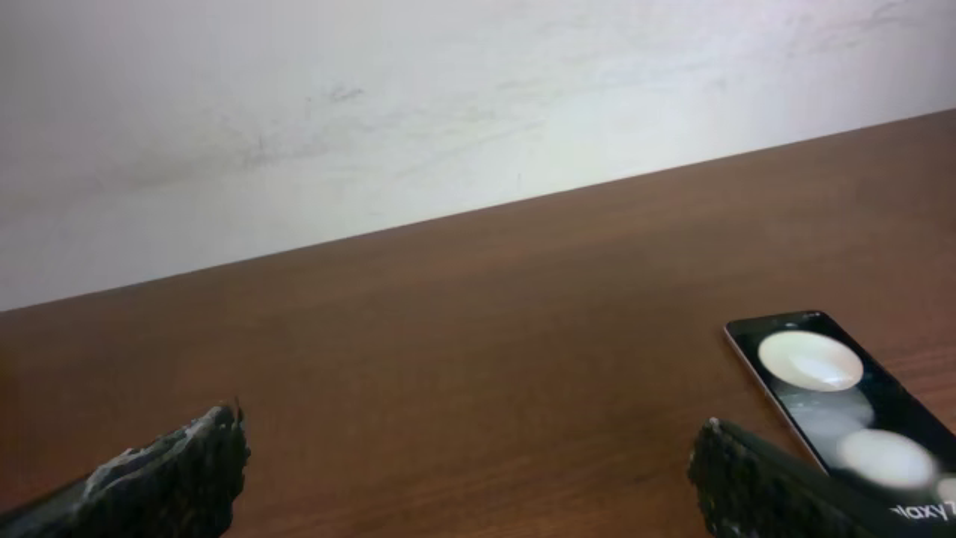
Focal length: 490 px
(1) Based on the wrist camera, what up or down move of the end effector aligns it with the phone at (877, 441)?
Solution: Down by 123 millimetres.
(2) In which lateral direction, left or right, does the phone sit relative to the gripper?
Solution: Right.
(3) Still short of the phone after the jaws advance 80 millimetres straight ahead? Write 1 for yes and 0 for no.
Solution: 1
